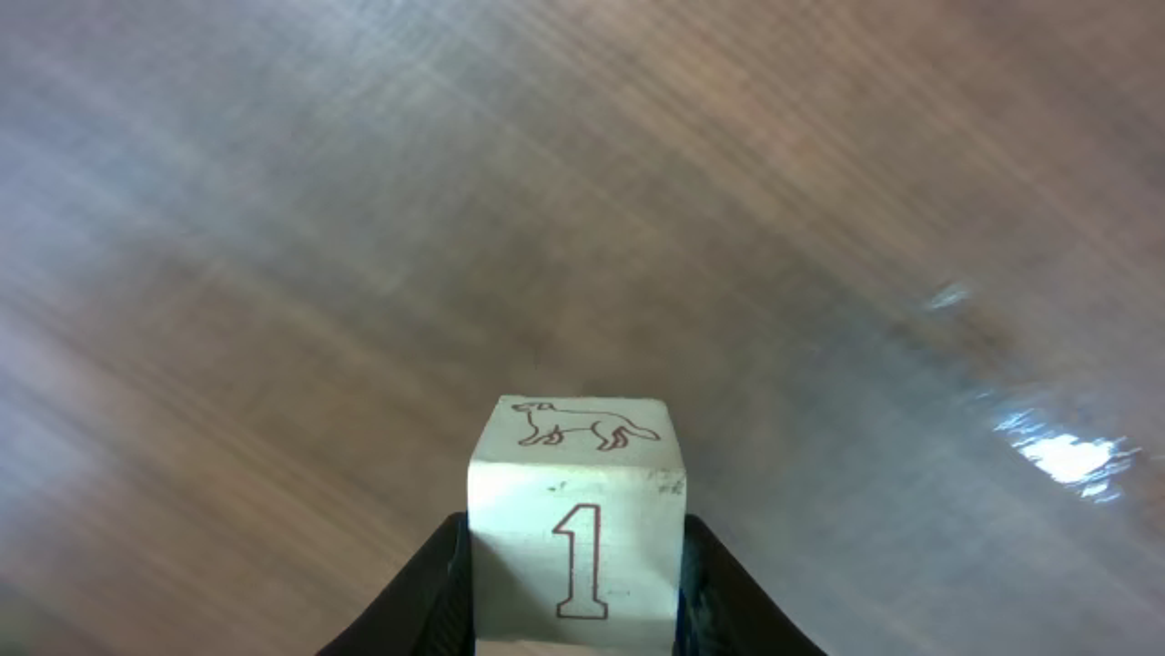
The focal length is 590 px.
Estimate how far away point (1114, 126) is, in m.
0.118
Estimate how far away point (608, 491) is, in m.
0.085
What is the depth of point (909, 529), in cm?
15.0
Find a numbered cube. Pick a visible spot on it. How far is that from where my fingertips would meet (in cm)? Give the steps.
Where the fingertips would meet: at (575, 543), depth ≈ 9.5 cm
Numbered cube: at (576, 465), depth ≈ 8.6 cm
Ahead = object depth − fingertip depth = 8.6 − 9.5 = -0.9 cm
Right of the fingertips ≈ 0.0 cm
Down from the fingertips ≈ -1.5 cm
Distance = √(ahead² + right² + down²) = √((-0.9)² + 0.0² + (-1.5)²) = 1.7 cm
